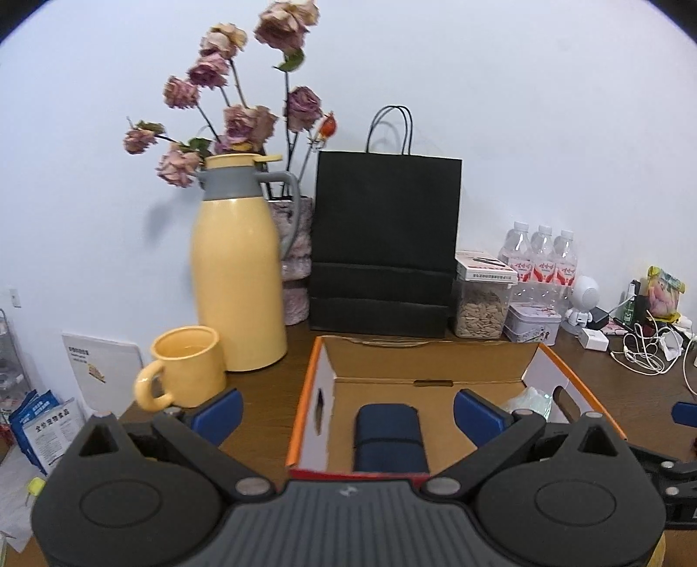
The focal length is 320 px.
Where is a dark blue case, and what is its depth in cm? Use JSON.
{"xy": [389, 441], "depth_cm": 30.6}
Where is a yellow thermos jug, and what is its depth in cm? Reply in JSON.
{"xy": [238, 271], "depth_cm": 41.7}
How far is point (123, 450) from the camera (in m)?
0.06
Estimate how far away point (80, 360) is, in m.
0.87
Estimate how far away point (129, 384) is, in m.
0.87
